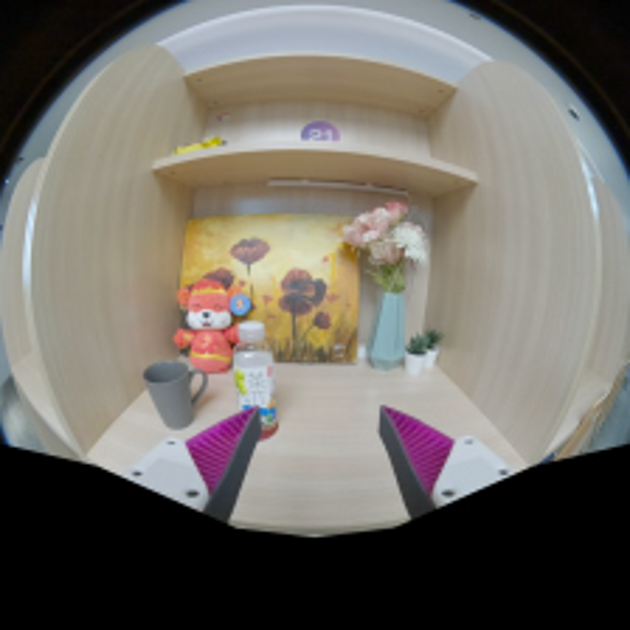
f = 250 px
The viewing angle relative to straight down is 76 degrees.
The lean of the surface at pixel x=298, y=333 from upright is 12 degrees.
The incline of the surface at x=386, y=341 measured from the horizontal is 85 degrees.
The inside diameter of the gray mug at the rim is 87 mm.
